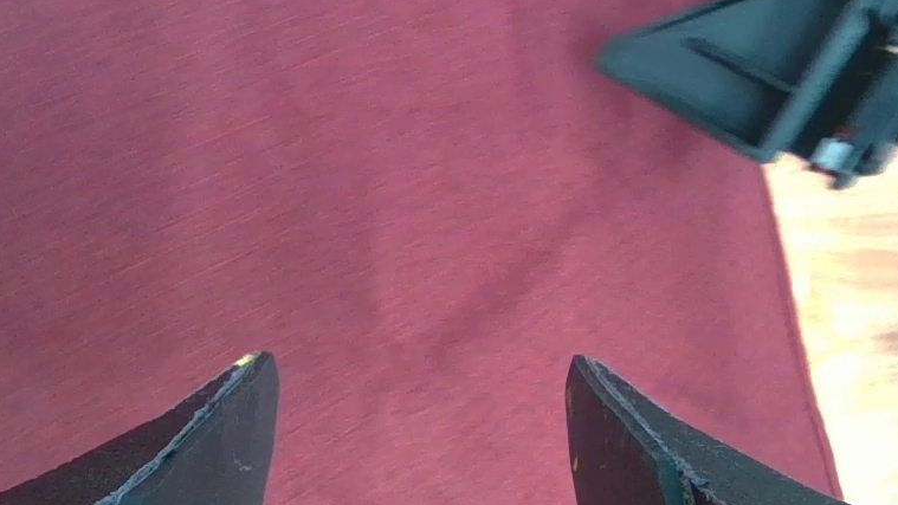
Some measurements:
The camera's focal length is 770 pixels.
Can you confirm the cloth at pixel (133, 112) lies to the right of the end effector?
No.
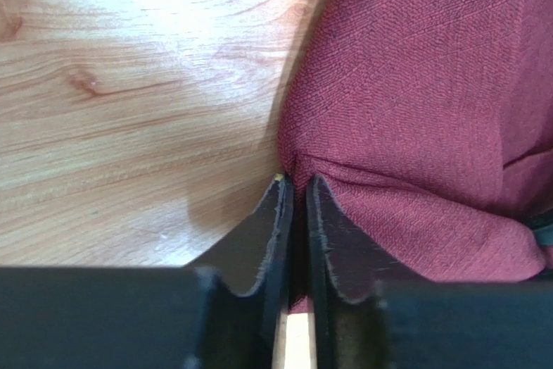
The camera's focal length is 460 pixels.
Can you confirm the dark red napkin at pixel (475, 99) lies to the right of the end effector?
Yes.
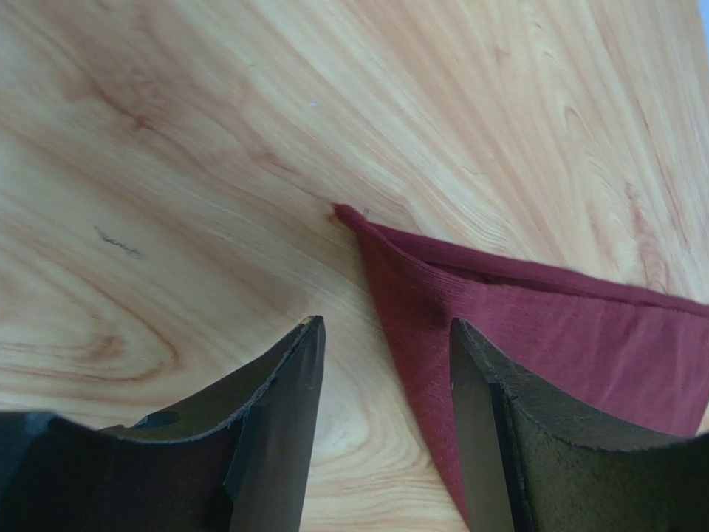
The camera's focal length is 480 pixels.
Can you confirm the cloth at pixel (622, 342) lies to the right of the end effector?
Yes.
